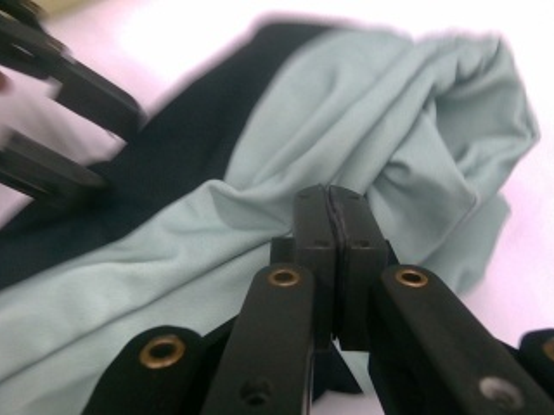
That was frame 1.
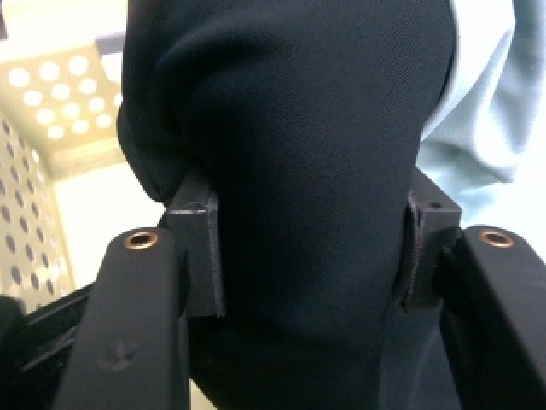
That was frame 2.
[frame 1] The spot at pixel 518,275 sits 7.1 inches from the camera.
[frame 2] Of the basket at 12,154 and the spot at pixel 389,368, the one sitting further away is the basket at 12,154.
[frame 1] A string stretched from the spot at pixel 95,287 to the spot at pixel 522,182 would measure 9.0 inches.
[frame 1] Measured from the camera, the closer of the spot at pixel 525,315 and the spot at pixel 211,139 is the spot at pixel 525,315.
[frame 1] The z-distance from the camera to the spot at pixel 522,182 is 8.1 inches.
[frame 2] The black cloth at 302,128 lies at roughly 3.0 inches from the camera.
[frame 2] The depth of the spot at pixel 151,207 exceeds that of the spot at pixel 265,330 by 6.3 inches.
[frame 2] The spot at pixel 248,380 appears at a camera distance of 3.7 inches.
